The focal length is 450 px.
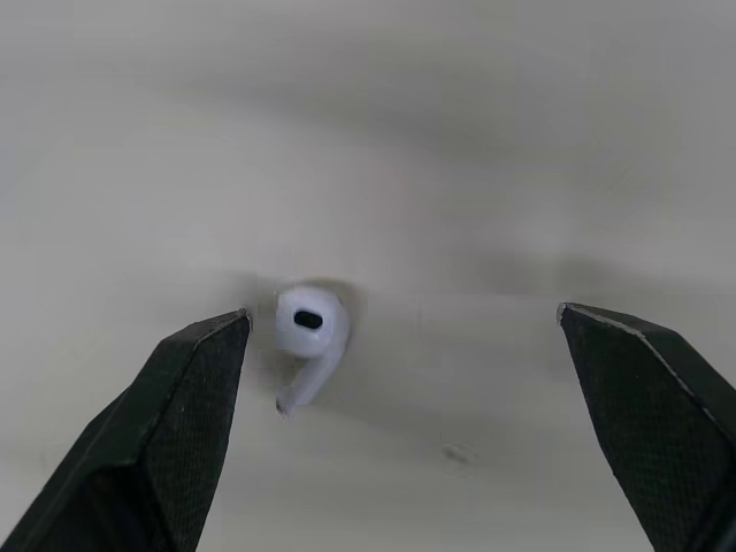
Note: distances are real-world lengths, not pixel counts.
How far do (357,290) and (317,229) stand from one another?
0.018 meters

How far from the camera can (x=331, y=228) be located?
0.111m

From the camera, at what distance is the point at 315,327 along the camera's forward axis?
115 millimetres

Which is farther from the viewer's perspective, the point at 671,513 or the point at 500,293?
the point at 500,293

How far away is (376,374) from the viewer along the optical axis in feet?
0.390

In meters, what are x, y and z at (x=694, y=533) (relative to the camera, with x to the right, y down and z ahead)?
(0.046, 0.037, 0.062)

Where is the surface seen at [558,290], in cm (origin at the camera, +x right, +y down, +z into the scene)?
(5.0, 0.4, 11.6)

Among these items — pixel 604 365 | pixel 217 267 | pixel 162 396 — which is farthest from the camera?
pixel 217 267

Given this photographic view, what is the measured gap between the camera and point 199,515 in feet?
0.234

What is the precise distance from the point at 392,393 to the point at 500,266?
0.044 m

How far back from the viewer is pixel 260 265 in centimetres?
11.1

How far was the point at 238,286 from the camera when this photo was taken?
11.2cm

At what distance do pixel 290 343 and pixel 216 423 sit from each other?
37 mm

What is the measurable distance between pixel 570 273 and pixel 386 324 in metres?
0.050

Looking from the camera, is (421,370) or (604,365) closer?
(604,365)

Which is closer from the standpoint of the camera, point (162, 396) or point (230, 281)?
point (162, 396)

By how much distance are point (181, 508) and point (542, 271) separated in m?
0.095

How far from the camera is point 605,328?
0.275 ft

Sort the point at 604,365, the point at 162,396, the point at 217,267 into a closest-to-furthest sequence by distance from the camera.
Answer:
1. the point at 162,396
2. the point at 604,365
3. the point at 217,267

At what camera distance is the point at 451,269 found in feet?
0.377

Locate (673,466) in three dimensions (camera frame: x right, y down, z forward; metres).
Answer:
(0.045, 0.028, 0.065)

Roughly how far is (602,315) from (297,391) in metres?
0.075

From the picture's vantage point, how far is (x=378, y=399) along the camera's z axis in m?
0.120
